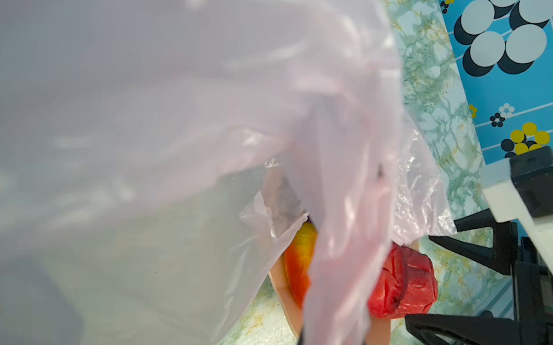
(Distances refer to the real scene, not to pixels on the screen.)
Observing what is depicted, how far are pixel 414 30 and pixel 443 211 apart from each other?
0.519 metres

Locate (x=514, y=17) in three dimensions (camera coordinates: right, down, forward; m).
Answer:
(0.517, -0.313, 0.522)

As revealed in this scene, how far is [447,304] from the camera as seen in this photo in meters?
0.464

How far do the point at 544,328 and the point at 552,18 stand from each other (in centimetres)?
61.4

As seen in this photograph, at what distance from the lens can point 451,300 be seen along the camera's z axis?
18.57 inches

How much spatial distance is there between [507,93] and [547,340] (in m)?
0.589

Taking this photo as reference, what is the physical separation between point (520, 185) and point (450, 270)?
382mm

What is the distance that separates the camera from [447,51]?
0.601 metres

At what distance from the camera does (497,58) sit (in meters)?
0.568

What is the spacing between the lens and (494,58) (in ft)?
1.876

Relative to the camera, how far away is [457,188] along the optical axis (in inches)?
20.66

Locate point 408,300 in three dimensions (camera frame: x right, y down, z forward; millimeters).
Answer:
(138, 123, 302)

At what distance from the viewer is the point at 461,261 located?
0.499 metres

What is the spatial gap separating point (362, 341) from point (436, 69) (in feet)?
2.074

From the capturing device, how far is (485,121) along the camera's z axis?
0.618 m

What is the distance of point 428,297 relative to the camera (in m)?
0.301

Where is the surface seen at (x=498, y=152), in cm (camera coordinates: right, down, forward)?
(51.9, -3.9, 60.6)
